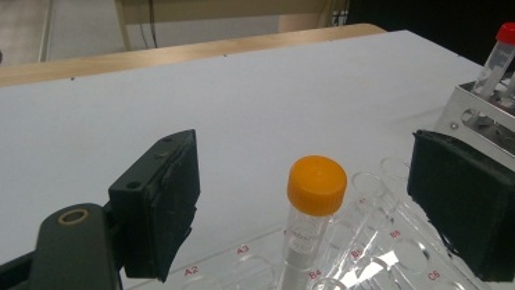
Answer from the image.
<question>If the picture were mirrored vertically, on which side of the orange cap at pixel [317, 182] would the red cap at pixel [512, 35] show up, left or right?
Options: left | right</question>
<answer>right</answer>
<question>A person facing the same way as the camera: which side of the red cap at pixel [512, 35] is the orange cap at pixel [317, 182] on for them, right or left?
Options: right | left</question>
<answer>left</answer>
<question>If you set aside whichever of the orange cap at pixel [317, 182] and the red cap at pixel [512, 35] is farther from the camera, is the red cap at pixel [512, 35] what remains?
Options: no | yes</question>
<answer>no</answer>
